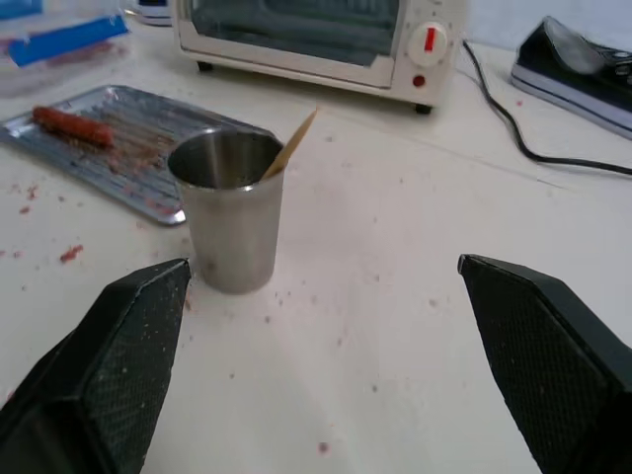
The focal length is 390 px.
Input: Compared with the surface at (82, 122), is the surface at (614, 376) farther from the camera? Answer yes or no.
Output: no
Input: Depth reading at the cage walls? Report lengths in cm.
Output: not in the image
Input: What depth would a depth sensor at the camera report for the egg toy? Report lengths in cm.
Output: no egg toy in this image
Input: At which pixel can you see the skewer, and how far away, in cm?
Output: (293, 143), 20.8 cm
